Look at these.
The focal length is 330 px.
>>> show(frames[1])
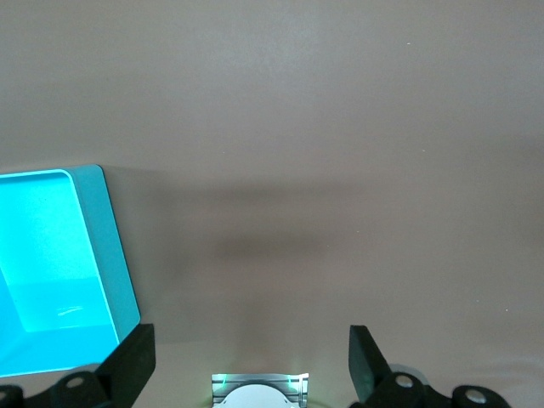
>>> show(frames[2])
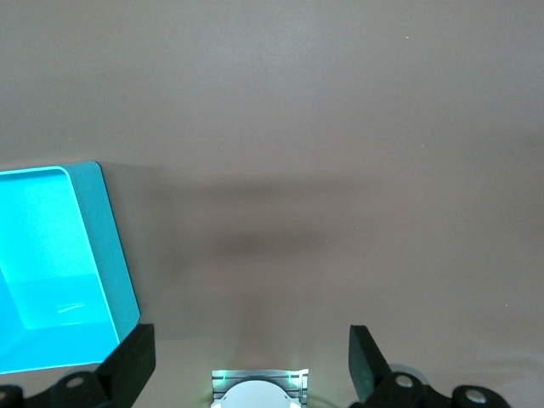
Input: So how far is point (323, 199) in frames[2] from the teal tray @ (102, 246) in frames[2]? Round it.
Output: roughly 36 cm
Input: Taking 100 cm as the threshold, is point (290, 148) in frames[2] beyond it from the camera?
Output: no
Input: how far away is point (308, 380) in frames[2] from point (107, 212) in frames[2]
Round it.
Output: roughly 51 cm
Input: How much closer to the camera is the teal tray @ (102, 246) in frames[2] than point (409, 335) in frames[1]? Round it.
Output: 14 cm
